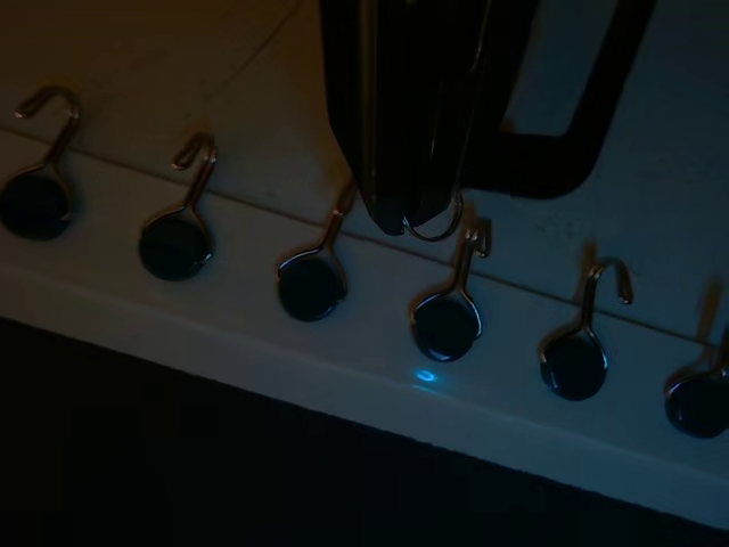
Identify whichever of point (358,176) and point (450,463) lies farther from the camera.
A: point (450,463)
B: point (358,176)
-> A
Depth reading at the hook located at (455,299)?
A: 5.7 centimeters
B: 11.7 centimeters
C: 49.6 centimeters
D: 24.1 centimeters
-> B
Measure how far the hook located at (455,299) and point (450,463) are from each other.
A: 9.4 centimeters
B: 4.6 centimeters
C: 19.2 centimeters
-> B
